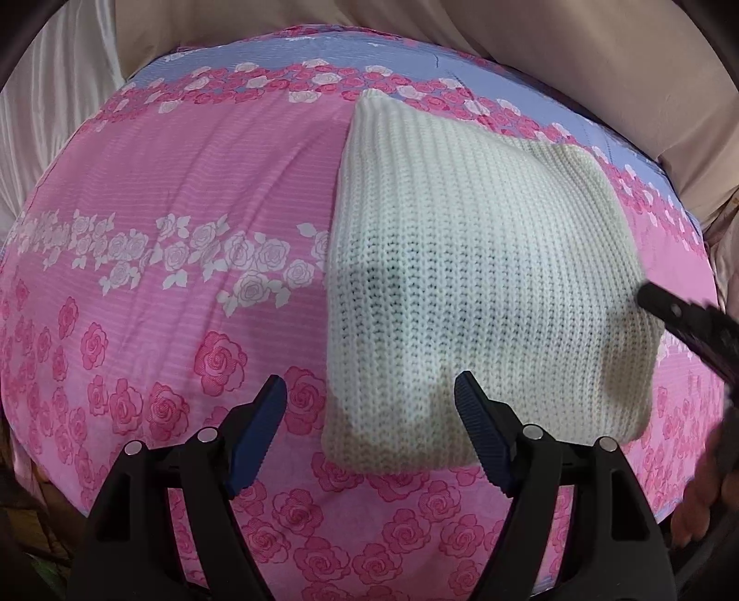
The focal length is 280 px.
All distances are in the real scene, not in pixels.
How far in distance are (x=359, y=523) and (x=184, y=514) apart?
109mm

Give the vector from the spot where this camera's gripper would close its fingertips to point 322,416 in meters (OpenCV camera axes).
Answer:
(-0.026, 0.030, 0.021)

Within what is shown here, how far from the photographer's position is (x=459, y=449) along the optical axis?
0.385 ft

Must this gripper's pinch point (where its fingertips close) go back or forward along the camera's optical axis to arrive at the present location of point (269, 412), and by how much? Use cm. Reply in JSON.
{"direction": "back", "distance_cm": 3.9}

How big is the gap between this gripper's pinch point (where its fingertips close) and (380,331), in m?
0.024

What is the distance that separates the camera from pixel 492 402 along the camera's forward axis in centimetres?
8.8

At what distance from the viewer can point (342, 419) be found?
123 millimetres

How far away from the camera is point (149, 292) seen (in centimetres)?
15.8

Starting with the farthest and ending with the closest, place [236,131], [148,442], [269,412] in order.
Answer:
[236,131], [148,442], [269,412]

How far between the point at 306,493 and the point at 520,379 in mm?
134

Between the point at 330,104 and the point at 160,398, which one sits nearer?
the point at 160,398

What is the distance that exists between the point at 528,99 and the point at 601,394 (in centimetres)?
44.6

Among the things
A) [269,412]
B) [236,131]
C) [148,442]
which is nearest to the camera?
[269,412]

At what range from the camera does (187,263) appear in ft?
0.552

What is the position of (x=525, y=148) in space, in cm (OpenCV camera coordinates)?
(13.9, -13.7, 19.8)

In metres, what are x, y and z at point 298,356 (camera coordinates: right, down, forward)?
(-0.041, 0.031, 0.160)

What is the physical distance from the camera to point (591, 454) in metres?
0.060

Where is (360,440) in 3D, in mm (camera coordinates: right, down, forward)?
(-4, 63, 120)

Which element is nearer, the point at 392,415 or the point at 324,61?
the point at 392,415

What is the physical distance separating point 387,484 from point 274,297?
0.132 meters

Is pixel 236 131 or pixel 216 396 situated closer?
pixel 216 396

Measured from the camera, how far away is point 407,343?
0.124 metres

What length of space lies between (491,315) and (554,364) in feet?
0.171

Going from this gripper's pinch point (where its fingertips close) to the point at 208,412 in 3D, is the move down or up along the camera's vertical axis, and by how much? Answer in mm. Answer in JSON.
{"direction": "down", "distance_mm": 30}

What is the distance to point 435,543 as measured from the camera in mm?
129

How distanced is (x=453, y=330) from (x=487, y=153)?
12.3 centimetres

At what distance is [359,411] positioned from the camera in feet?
0.398
